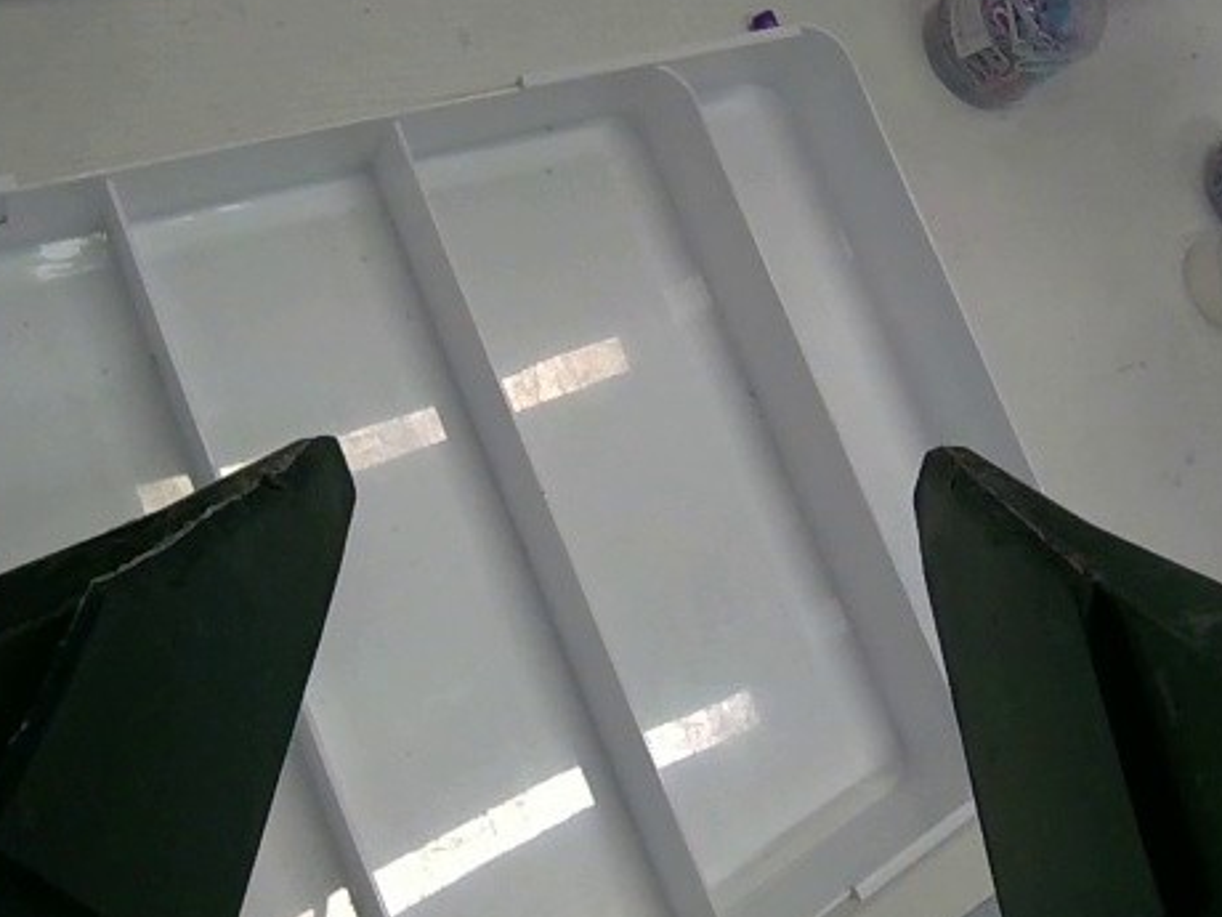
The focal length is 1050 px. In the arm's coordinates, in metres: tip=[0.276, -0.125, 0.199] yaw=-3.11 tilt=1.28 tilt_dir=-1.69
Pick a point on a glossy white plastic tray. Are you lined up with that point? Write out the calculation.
Glossy white plastic tray: at (633, 394)
Going straight down, the gripper lands at: (367, 604)
Offset right in the image ≈ 0.081 m
Offset up in the image ≈ 0.074 m
Image right, in the arm's axes = (cos(yaw), sin(yaw)) = (cos(-3.11), sin(-3.11)) = (-1.000, -0.032)
Image up, in the arm's axes = (-sin(yaw), cos(yaw)) = (0.032, -1.000)
Move = offset right · image right + offset up · image up = 0.081 · (-1.000, -0.032) + 0.074 · (0.032, -1.000) = (-0.079, -0.077) m
New position = tip + move = (0.276, -0.125) + (-0.079, -0.077) = (0.197, -0.202) m
Distance to move = √((-0.079)² + (-0.077)²) = 0.110 m
Lined up (within 0.02 m)? 0.110 ≥ 0.02, so no
